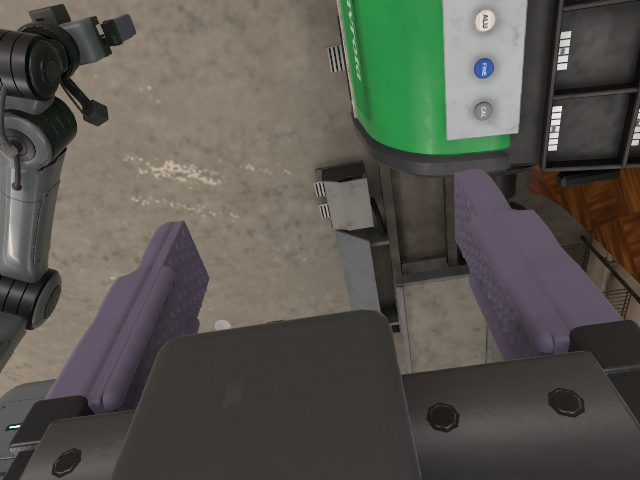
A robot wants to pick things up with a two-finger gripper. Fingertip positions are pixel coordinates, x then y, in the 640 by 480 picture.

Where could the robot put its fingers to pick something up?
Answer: [[468, 33], [501, 7]]

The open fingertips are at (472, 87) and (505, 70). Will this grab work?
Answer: No

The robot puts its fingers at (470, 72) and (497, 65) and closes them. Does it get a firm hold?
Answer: Yes

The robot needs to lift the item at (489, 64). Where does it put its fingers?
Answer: [[468, 77], [500, 59]]

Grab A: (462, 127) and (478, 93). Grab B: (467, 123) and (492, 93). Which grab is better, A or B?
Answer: B

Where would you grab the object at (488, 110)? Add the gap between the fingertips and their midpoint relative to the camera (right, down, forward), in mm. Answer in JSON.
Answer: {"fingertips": [[467, 117], [499, 103]], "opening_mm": 54, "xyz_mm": [277, -219, 733]}

